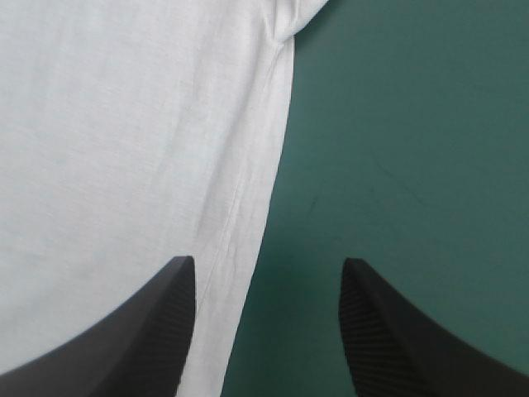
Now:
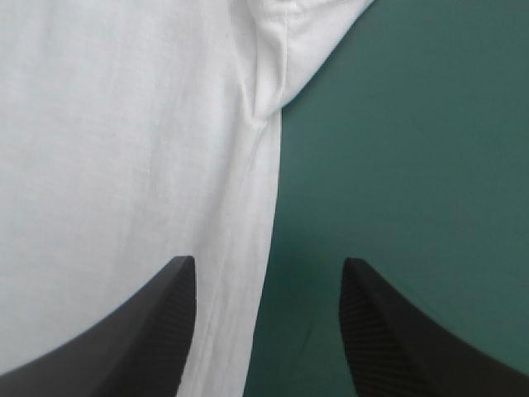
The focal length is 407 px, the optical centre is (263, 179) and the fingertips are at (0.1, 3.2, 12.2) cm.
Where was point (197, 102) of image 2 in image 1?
[230, 30]
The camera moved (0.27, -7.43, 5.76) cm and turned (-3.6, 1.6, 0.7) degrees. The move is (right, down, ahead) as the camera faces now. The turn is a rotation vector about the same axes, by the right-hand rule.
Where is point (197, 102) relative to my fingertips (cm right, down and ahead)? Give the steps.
In image 1: (230, 30)
Lens distortion: small
Corrected for the turn = (230, 30) rotated by (3.6, -1.6, -0.7) degrees = (216, 0)
Shift in y = 0 - 102 = -102 px
Pixels from centre = 0 - 179 = -179 px
Depth = (focal length · move down - pixels from centre · move ahead) / shift = (407 · (-7.43) - (-179) · 5.76) / (-102) = (-3024.01 - (-1031.04)) / (-102) = -1992.97 / (-102) = 19.5 cm
Right of the camera = (x - centre x) · depth / focal length = (197 - 263) · 19.5 / 407 = -3.2 cm
Down from the camera = (y - centre y) · depth / focal length = (102 - 179) · 19.5 / 407 = -3.7 cm
From the fingertips = (right, down, depth) - fingertips = (-3.2, -3.7, 19.5) - (0.1, 3.2, 12.2) = (-3.3, -6.9, 7.3) cm
Between the fingers? no
